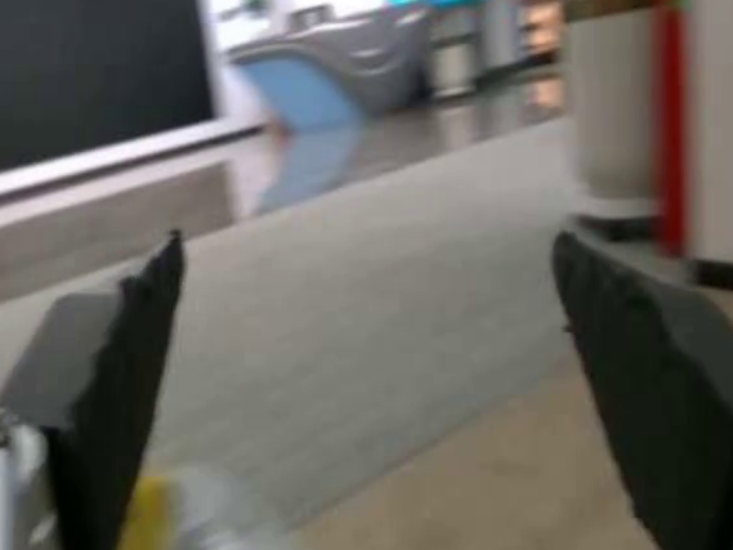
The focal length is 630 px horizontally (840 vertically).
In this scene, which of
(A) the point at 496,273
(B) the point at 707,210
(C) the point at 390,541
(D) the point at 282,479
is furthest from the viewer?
(A) the point at 496,273

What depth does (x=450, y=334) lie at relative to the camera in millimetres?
1415

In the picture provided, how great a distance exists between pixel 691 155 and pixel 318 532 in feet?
3.450

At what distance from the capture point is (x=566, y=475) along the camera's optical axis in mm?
906

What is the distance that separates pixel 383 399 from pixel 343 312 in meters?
0.495

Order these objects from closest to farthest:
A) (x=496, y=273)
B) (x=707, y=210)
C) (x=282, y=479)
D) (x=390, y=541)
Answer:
(x=390, y=541) < (x=282, y=479) < (x=707, y=210) < (x=496, y=273)

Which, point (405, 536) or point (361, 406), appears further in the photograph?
point (361, 406)

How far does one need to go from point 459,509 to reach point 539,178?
1.810 m

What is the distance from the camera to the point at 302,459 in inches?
42.99

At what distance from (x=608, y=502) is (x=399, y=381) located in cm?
50.4

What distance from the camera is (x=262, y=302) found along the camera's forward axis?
1889 millimetres

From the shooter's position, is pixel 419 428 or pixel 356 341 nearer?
pixel 419 428

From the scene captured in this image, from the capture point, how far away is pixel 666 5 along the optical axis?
1555 millimetres

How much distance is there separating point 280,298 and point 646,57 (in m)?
1.132

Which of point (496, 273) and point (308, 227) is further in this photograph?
point (308, 227)

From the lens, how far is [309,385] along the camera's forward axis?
133.9cm

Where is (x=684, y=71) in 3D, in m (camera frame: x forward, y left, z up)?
(1.516, -0.751, 0.363)

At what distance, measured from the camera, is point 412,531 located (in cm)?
86.8

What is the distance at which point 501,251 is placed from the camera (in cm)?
183.5

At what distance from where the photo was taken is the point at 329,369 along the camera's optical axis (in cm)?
138.4

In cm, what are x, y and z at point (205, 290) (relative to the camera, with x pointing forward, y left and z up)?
(210.8, 56.3, -4.0)

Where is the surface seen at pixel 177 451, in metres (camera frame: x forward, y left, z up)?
(1.193, 0.377, -0.262)

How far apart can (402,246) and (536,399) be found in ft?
3.446
